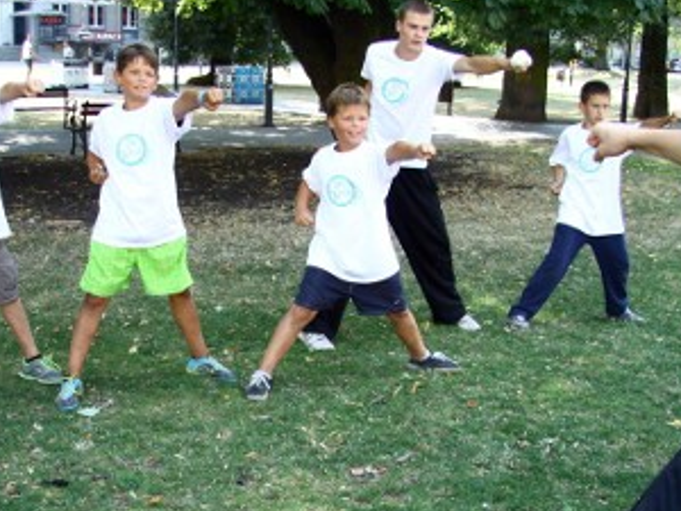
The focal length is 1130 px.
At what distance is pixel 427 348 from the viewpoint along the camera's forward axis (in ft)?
23.4

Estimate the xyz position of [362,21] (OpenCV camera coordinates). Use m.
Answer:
(0.28, -3.03, 14.99)

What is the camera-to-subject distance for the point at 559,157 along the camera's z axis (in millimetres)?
7789

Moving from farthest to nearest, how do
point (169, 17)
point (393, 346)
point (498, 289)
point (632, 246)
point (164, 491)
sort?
point (169, 17) > point (632, 246) > point (498, 289) > point (393, 346) > point (164, 491)

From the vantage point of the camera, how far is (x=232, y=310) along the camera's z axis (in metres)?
8.22

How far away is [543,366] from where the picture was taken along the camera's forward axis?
6810 mm

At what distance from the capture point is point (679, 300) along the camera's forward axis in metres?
8.75

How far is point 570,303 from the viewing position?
8551 mm

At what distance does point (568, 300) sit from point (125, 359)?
3549mm

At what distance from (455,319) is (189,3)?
48.2 feet

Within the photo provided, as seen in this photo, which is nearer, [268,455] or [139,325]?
[268,455]

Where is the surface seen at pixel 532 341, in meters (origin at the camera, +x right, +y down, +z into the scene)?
(1.26, 0.57, 7.39)

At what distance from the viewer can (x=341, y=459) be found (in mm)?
5254

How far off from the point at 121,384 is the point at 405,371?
1.66m

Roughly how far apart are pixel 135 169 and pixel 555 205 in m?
8.66

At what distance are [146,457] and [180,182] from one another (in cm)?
1014

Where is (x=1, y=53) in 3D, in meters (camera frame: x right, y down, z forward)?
(-18.84, -11.17, 63.05)

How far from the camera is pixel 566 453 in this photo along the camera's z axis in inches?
212

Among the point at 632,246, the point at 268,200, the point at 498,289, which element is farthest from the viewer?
the point at 268,200

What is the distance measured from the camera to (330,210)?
632 centimetres

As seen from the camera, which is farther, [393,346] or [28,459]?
[393,346]

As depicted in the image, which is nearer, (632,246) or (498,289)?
(498,289)

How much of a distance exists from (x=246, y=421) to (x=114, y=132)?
1672 millimetres
